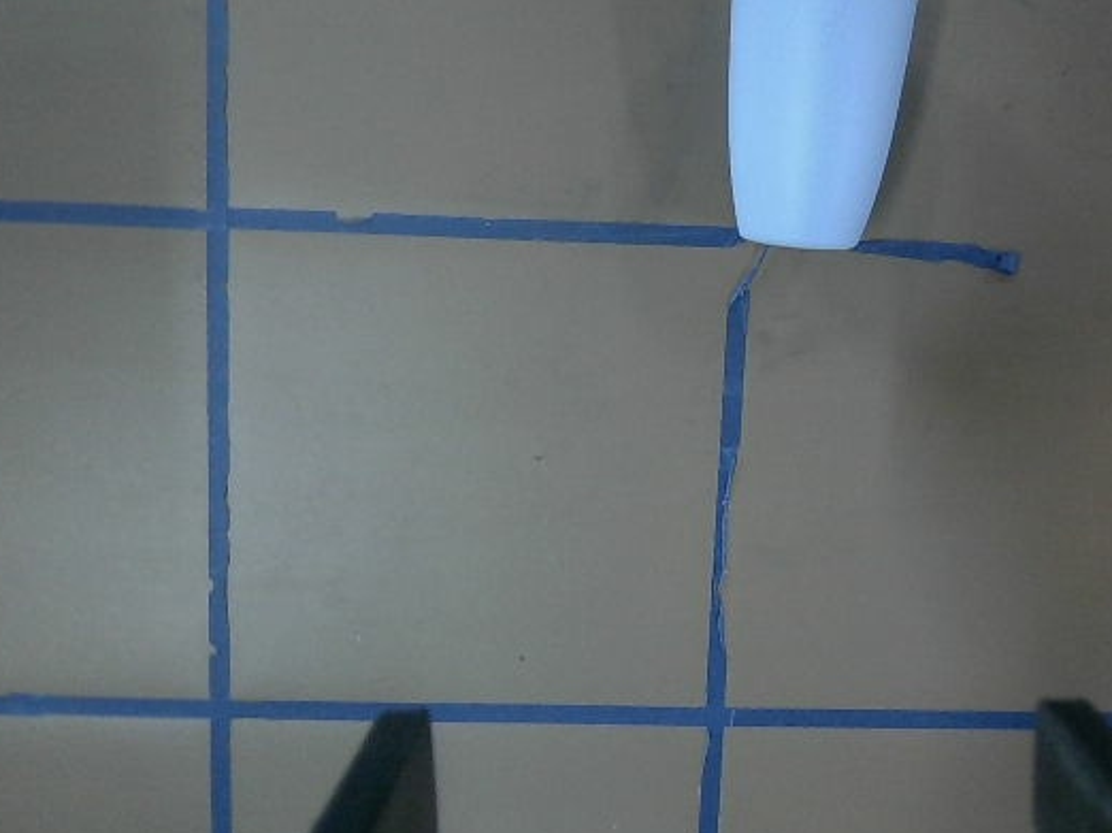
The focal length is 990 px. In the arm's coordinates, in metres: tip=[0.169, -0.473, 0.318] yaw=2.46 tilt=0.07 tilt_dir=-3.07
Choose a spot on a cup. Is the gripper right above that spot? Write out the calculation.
Cup: at (816, 39)
Going straight down, the gripper lands at: (649, 457)
Error right in the image ~ 0.067 m
Error up in the image ~ 0.175 m
Image right, in the arm's axes = (cos(yaw), sin(yaw)) = (cos(2.46), sin(2.46)) = (-0.777, 0.630)
Image up, in the arm's axes = (-sin(yaw), cos(yaw)) = (-0.630, -0.777)
Move = error right * image right + error up * image up = 0.067 * (-0.777, 0.630) + 0.175 * (-0.630, -0.777) = (-0.162, -0.094) m
Target = tip + move = (0.169, -0.473) + (-0.162, -0.094) = (0.007, -0.567) m
Length of the move = sqrt((-0.162)**2 + (-0.094)**2) = 0.187 m
Lined up (within 0.02 m)? 0.187 >= 0.02, so no
